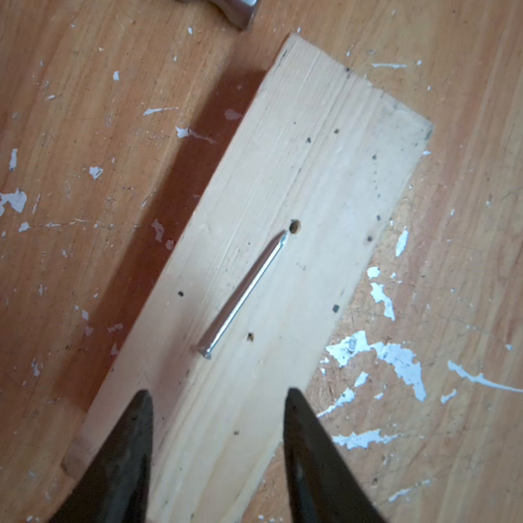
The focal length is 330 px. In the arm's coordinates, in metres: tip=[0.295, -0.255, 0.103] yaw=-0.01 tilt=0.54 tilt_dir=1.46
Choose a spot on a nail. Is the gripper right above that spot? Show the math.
Nail: at (243, 292)
Spot straight below the gripper: (213, 357)
Error right in the image ≈ 0.013 m
Error up in the image ≈ 0.024 m
Image right, in the arm's axes = (cos(yaw), sin(yaw)) = (cos(-0.01), sin(-0.01)) = (1.000, -0.010)
Image up, in the arm's axes = (-sin(yaw), cos(yaw)) = (0.010, 1.000)
Move = error right × image right + error up × image up = 0.013 × (1.000, -0.010) + 0.024 × (0.010, 1.000) = (0.013, 0.024) m
Goal = tip + move = (0.295, -0.255) + (0.013, 0.024) = (0.308, -0.231) m
Length of the move = √(0.013² + 0.024²) = 0.027 m
Lined up (within 0.02 m)? 0.027 ≥ 0.02, so no
